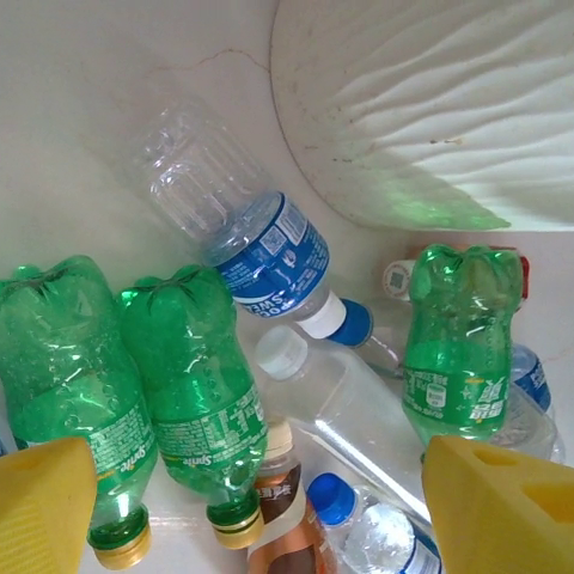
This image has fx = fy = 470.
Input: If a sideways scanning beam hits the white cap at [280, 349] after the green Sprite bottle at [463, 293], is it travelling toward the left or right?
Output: Left
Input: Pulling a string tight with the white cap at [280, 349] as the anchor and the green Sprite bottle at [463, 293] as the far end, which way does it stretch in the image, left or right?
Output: Right
